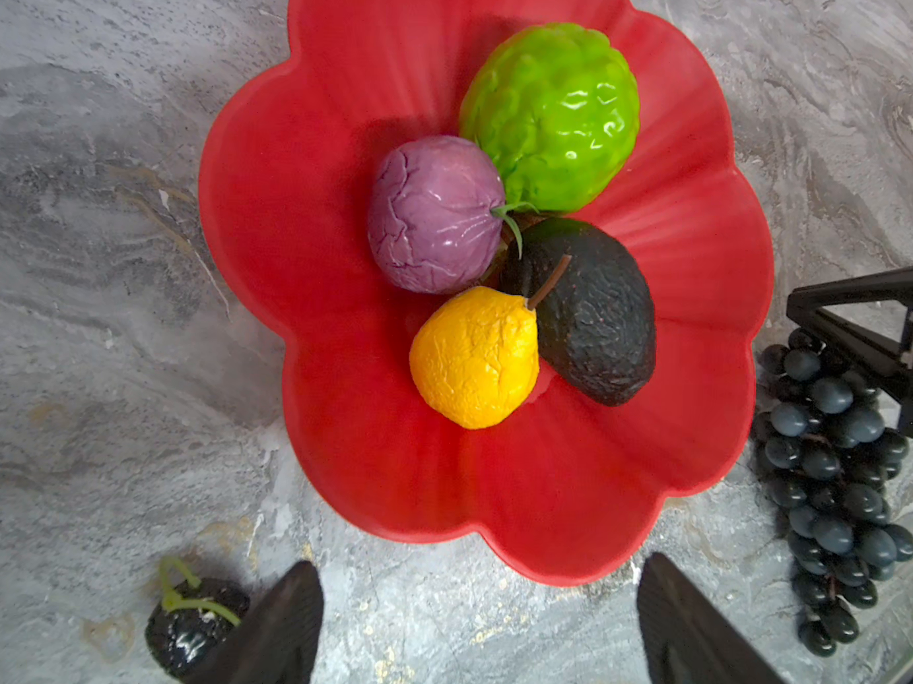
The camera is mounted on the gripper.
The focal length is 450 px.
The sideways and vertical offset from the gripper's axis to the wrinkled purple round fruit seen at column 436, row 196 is 1.3 centimeters left and 5.6 centimeters up.
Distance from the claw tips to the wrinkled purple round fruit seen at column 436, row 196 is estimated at 11.5 centimeters.
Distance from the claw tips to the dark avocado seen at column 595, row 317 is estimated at 11.3 centimeters.
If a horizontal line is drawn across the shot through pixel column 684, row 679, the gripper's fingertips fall above it.
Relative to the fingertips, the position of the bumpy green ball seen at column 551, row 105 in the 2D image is higher.
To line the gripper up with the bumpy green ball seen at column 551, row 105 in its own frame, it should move 2.9 centimeters right and 8.2 centimeters up.
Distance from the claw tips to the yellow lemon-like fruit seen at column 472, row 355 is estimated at 8.0 centimeters.
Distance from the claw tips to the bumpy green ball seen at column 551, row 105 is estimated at 15.1 centimeters.
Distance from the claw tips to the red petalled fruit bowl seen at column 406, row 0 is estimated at 19.5 centimeters.
